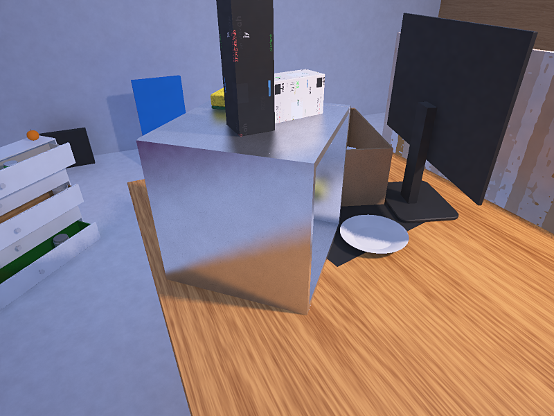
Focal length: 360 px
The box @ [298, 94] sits 68.8 cm from the camera.
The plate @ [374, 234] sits 91.2 cm from the camera.
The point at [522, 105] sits 102.2 cm from the camera.
